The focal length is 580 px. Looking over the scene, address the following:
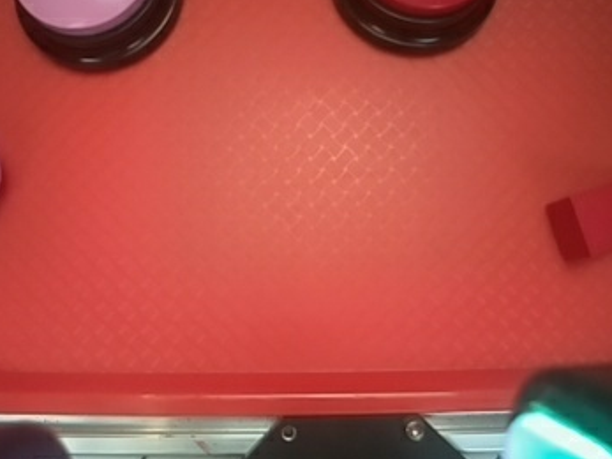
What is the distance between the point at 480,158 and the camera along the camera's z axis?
1.051 feet

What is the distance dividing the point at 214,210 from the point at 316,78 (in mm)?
92

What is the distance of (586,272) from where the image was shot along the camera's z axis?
0.314 metres

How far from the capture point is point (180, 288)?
1.011 feet

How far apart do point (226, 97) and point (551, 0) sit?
0.194 m

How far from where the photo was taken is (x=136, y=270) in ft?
1.014

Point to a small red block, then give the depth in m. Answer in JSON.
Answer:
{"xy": [609, 216], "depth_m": 0.303}

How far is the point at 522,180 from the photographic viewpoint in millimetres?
319

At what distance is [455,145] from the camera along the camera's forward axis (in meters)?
0.321

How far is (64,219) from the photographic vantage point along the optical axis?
1.023 feet

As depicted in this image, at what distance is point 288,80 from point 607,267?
203mm

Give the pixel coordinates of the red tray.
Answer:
(295, 383)

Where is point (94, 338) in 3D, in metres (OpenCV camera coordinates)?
(-0.112, 0.057, 0.304)

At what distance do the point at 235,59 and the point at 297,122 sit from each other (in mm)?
50

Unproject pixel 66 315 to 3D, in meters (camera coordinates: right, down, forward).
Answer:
(-0.128, 0.045, 0.306)

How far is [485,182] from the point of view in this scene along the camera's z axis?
31.9 cm
